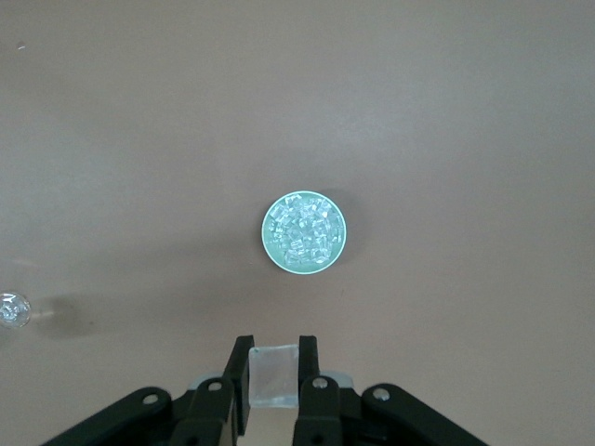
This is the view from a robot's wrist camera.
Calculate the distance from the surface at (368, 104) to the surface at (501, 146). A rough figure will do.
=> 23 centimetres
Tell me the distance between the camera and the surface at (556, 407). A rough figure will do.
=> 66 centimetres
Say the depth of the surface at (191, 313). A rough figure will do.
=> 65 centimetres
